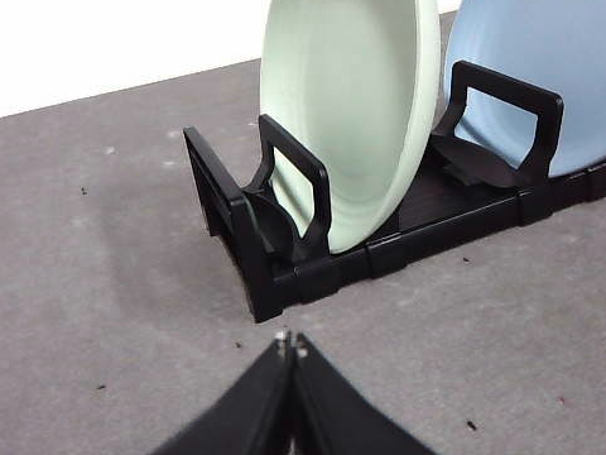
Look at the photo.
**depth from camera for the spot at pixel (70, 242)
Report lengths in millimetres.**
423 mm

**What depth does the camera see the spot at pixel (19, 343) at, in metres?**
0.332 m

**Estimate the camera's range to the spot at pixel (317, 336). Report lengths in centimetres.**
30.9 cm

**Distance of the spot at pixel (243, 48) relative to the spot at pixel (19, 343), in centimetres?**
54.4 cm

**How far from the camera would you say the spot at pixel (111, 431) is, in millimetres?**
270 mm

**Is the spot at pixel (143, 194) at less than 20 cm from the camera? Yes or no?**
No

